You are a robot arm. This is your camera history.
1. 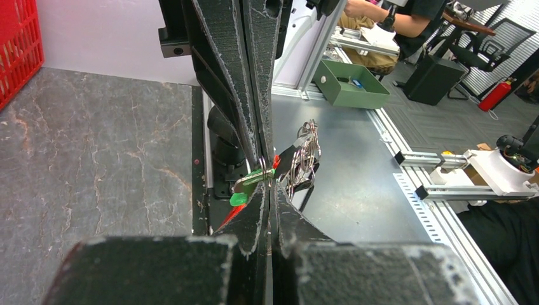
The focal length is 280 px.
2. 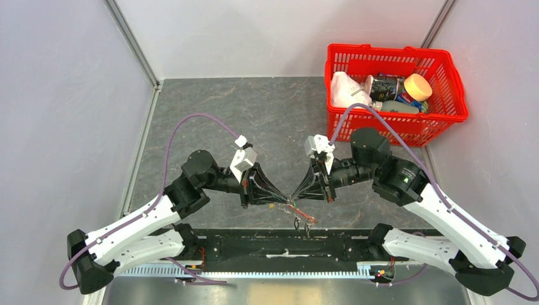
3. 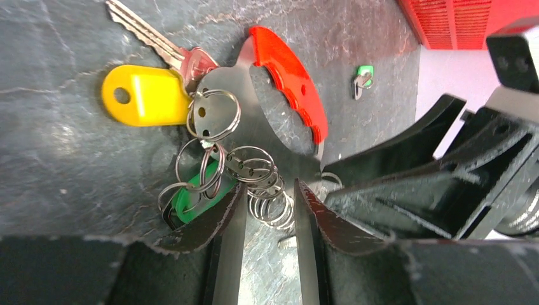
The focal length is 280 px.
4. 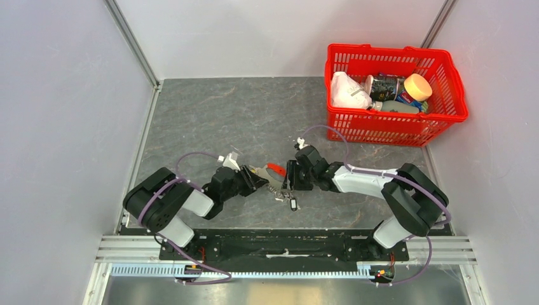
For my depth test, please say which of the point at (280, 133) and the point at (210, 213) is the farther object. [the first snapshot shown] the point at (280, 133)
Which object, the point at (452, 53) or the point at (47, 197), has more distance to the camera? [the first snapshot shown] the point at (452, 53)
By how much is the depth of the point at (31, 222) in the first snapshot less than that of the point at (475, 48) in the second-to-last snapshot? 6.5 in
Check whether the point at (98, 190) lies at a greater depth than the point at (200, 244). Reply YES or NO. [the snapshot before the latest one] YES
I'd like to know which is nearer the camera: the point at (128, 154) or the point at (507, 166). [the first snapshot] the point at (128, 154)
